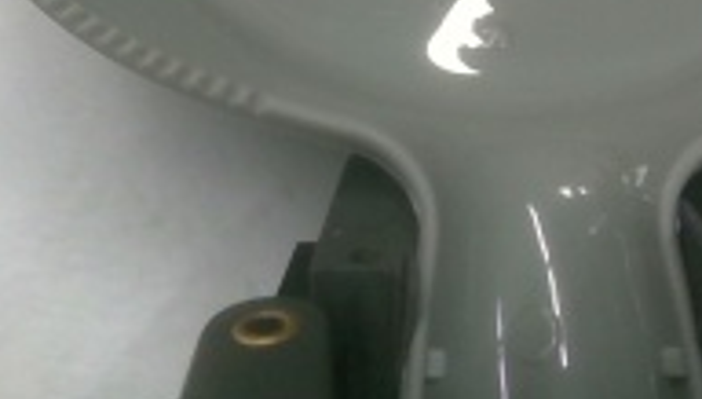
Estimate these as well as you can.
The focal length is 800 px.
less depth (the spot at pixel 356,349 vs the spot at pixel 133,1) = The spot at pixel 356,349.
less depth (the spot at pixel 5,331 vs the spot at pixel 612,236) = The spot at pixel 612,236.
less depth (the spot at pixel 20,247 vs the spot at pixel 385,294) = The spot at pixel 385,294.
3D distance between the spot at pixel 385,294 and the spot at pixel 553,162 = 2.7 cm.
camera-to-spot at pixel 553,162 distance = 8.7 cm.
